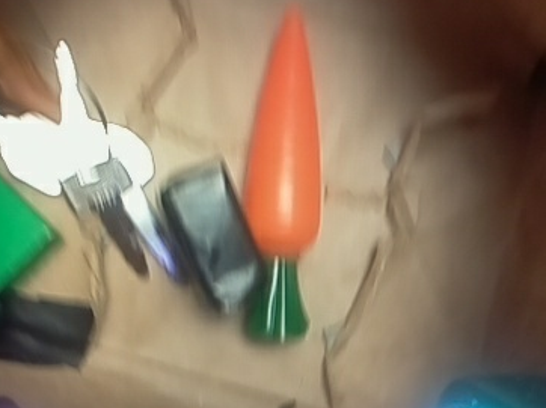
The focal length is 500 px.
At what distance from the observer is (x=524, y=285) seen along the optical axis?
204 mm

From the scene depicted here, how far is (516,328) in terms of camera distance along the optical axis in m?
0.200

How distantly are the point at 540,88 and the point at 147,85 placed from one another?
0.521 feet

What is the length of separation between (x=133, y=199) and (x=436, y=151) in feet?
0.407

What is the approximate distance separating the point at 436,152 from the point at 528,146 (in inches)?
1.49

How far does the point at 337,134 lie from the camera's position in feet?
0.693

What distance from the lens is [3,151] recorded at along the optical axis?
18.2 cm

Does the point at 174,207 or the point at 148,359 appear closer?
the point at 174,207

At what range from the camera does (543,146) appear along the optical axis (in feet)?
0.689

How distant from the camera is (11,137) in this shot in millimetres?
182

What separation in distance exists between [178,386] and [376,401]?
0.079m

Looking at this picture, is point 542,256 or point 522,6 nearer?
point 522,6

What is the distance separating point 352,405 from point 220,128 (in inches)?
4.85

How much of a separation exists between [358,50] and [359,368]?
130 millimetres

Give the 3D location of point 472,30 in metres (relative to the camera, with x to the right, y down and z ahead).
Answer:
(0.082, -0.071, 0.216)

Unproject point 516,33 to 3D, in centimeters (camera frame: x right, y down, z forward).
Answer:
(9.5, -6.6, 20.4)

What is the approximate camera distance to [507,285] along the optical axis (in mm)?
208

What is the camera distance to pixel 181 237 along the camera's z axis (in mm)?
159

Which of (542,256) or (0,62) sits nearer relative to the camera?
(0,62)

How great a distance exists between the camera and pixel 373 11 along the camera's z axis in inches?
8.49

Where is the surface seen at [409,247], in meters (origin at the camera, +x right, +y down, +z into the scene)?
(0.056, 0.018, 0.208)
